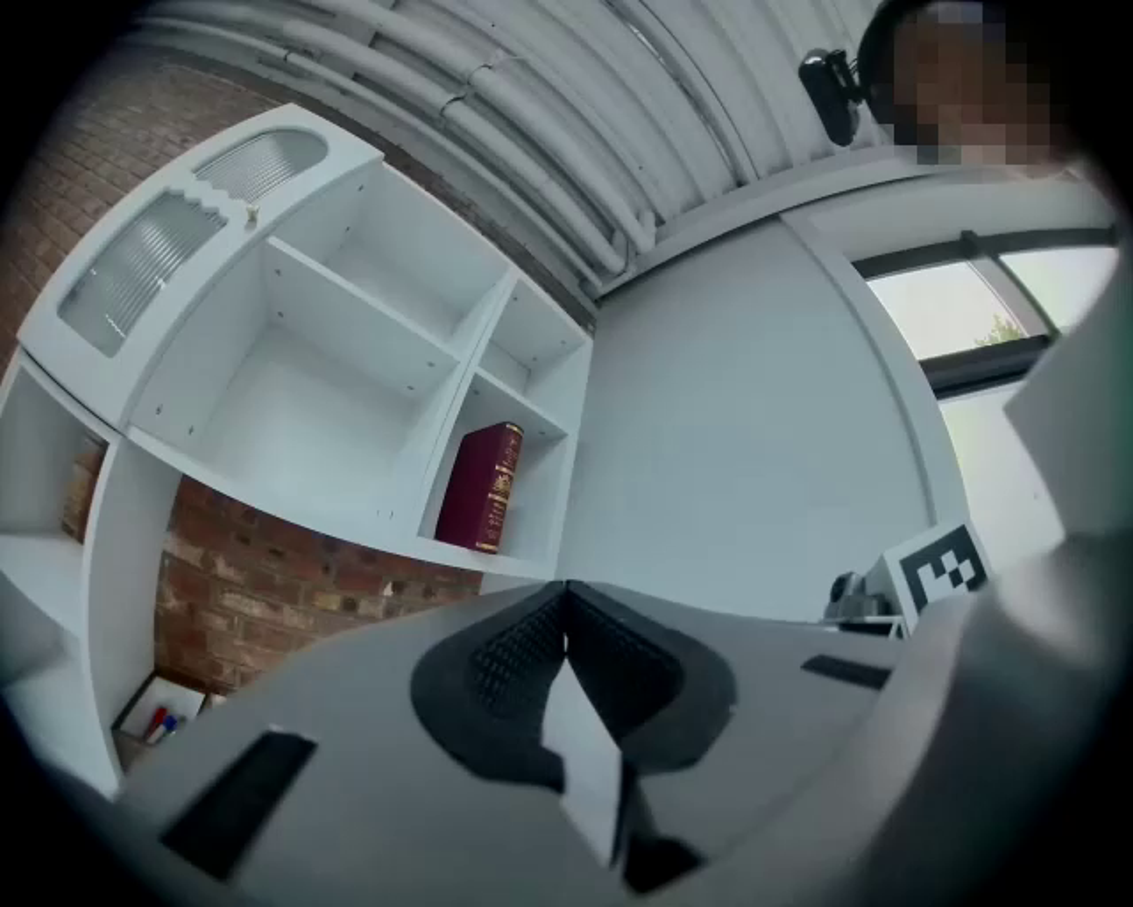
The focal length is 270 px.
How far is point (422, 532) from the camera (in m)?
0.56
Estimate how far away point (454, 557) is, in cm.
37.3
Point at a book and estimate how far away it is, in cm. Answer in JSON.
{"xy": [482, 489], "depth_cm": 42.5}
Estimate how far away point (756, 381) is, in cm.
71.8
